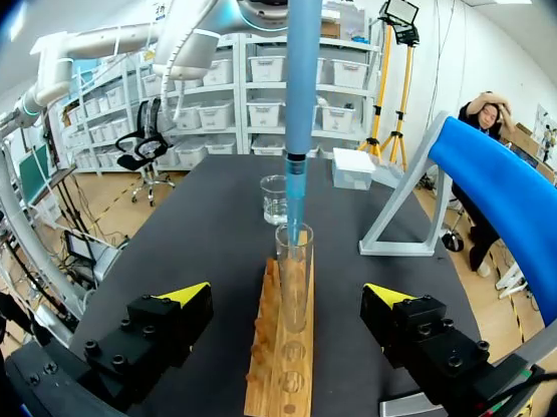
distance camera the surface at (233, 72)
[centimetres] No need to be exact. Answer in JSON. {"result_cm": 160}
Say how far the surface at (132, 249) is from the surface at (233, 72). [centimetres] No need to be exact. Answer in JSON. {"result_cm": 181}
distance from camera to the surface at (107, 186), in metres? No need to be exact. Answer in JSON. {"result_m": 2.14}
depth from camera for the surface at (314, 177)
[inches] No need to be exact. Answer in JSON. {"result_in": 23}
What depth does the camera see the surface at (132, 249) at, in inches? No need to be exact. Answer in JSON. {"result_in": 14}
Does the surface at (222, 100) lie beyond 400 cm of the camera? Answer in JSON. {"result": false}
